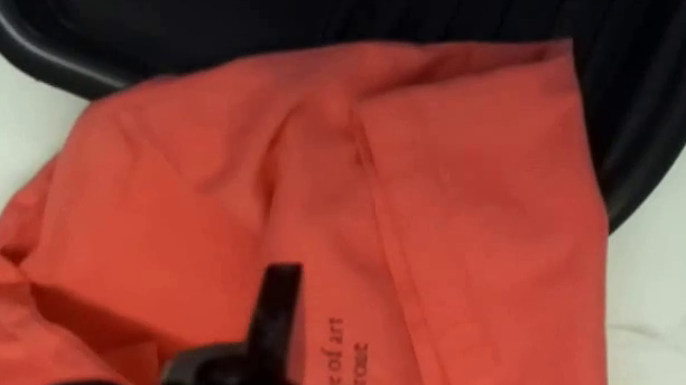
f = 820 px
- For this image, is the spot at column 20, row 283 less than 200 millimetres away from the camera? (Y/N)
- N.
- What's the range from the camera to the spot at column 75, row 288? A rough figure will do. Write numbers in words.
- Three hundred fourteen millimetres.
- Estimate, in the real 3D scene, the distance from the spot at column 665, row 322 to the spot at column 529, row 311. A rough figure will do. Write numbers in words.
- Seventy-seven millimetres.
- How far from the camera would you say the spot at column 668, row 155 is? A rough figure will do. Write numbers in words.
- Two hundred eighty-nine millimetres.
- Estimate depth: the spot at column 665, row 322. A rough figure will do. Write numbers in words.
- Three hundred thirty-four millimetres.
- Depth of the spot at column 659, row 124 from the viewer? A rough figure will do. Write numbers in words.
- Two hundred eighty-seven millimetres.
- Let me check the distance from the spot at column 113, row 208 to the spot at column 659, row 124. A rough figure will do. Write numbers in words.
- One hundred ninety-eight millimetres.
